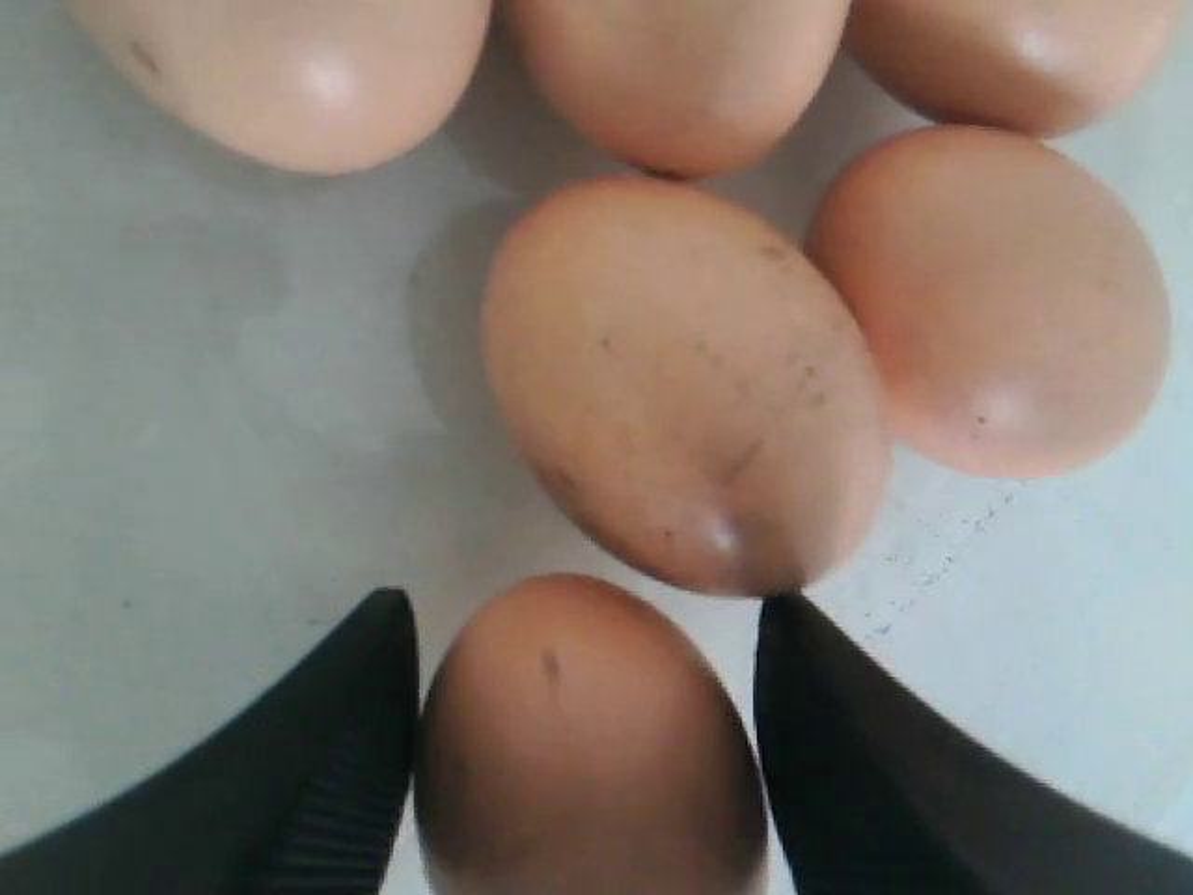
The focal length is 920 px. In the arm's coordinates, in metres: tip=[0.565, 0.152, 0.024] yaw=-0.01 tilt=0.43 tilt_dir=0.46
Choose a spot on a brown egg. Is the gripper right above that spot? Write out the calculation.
Brown egg: at (996, 275)
Where the gripper would land: (589, 653)
Gap right in the image ≈ 0.045 m
Gap up in the image ≈ 0.049 m
Image right, in the arm's axes = (cos(yaw), sin(yaw)) = (cos(-0.01), sin(-0.01)) = (1.000, -0.010)
Image up, in the arm's axes = (-sin(yaw), cos(yaw)) = (0.010, 1.000)
Move = gap right × image right + gap up × image up = 0.045 × (1.000, -0.010) + 0.049 × (0.010, 1.000) = (0.045, 0.049) m
Target = tip + move = (0.565, 0.152) + (0.045, 0.049) = (0.610, 0.201) m
Distance to move = √(0.045² + 0.049²) = 0.067 m
Lined up (within 0.02 m)? 0.067 ≥ 0.02, so no
